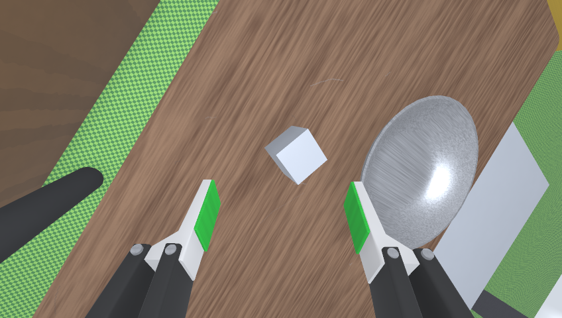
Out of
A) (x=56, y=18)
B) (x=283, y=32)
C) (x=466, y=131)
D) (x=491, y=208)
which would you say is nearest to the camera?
(x=283, y=32)

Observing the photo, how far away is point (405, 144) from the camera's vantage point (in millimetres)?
239

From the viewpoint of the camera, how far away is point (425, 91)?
0.237m

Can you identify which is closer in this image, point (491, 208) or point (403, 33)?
point (403, 33)

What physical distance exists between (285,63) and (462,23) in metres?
0.217

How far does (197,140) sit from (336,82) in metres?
0.133

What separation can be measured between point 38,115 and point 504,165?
0.959 m

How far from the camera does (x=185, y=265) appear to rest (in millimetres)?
96

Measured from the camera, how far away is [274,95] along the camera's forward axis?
0.179 meters

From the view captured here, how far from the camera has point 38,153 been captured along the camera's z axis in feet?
1.986

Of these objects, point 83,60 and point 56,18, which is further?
point 83,60

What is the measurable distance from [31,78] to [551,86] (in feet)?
9.946

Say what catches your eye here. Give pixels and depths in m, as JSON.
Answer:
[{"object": "block", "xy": [296, 153], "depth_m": 0.163}, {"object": "bowl", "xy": [421, 169], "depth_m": 0.257}]

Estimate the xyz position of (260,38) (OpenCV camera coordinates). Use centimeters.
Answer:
(-1.6, -9.4, 16.6)

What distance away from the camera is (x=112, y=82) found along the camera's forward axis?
2.442ft

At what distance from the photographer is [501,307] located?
1.433 metres

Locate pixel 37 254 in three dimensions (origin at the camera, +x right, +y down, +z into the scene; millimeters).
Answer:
(-893, 349, 777)

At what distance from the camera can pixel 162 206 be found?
0.168 m
